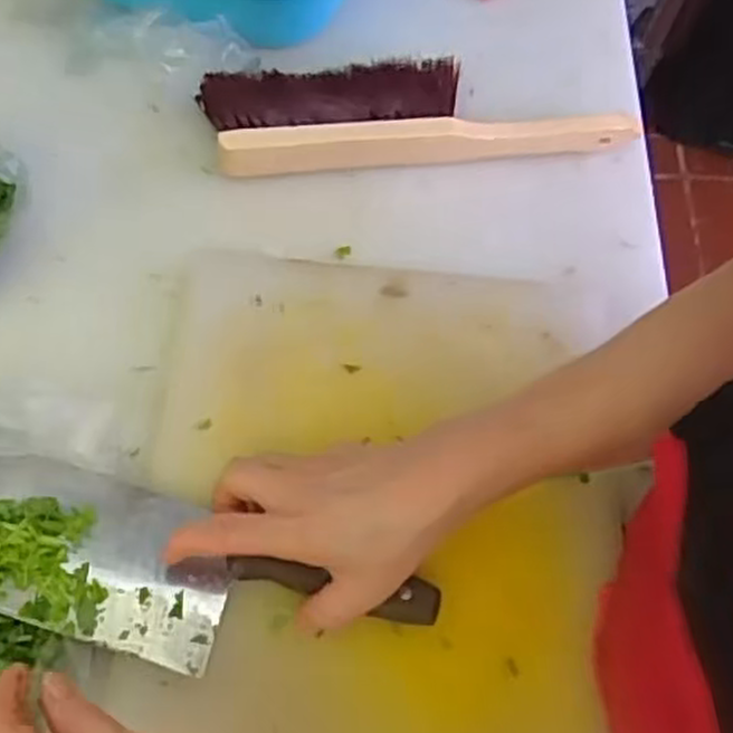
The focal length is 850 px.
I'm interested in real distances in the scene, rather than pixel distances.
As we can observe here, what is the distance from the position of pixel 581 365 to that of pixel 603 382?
0.019 meters

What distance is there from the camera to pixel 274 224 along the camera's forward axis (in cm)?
64.5

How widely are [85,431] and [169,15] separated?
1.215ft

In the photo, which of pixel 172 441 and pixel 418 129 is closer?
pixel 172 441

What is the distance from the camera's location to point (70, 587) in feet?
1.561

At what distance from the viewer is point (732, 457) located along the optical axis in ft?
0.997

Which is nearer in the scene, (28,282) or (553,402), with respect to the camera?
(553,402)

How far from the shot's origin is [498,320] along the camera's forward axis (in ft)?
1.983

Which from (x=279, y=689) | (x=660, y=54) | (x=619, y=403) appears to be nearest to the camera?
(x=619, y=403)

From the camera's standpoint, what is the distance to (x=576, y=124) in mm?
668

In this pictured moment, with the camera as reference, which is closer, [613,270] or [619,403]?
[619,403]

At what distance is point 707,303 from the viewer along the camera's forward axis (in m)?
0.436

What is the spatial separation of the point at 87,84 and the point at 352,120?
239 millimetres

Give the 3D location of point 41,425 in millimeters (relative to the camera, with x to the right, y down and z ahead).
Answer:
(-189, 34, 475)

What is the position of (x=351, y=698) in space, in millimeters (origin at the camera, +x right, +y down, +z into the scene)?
(-12, 181, 490)

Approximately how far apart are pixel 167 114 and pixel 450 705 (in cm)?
48.0

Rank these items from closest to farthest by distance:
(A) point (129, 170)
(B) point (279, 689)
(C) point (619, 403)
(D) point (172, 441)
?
1. (C) point (619, 403)
2. (B) point (279, 689)
3. (D) point (172, 441)
4. (A) point (129, 170)

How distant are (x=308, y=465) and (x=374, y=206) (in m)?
0.255

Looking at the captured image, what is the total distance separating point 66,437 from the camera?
48.2 centimetres

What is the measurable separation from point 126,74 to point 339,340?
0.315 metres

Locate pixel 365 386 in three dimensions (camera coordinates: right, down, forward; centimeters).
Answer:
(-0.4, 1.1, 57.4)

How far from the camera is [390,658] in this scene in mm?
499

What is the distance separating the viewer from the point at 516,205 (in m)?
0.672
